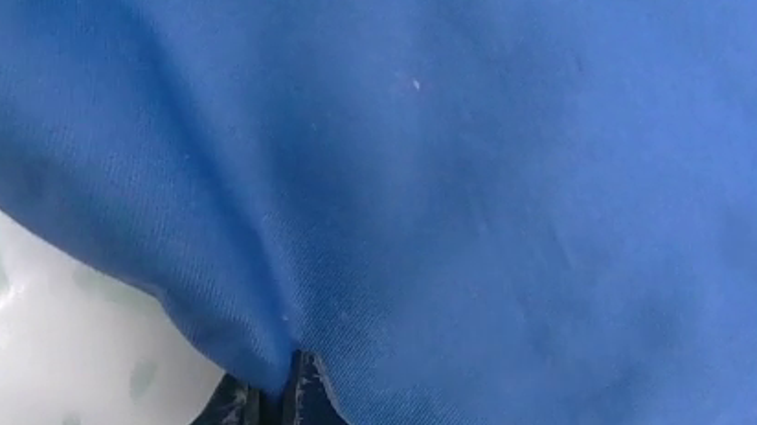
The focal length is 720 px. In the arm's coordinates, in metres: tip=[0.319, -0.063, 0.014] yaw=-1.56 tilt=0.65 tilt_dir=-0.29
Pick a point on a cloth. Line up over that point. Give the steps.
Cloth: at (484, 102)
Spot straight below the gripper: (282, 365)
Error right in the picture ≈ 0.039 m
Error up in the picture ≈ 0.054 m
Picture right, in the arm's axes = (cos(yaw), sin(yaw)) = (cos(-1.56), sin(-1.56)) = (0.011, -1.000)
Picture up, in the arm's axes = (-sin(yaw), cos(yaw)) = (1.000, 0.011)
Move = error right × picture right + error up × picture up = 0.039 × (0.011, -1.000) + 0.054 × (1.000, 0.011) = (0.054, -0.038) m
Target = tip + move = (0.319, -0.063) + (0.054, -0.038) = (0.373, -0.101) m
Length of the move = √(0.054² + (-0.038)²) = 0.066 m
Lined up before moving (within 0.02 m)? 0.066 ≥ 0.02, so no
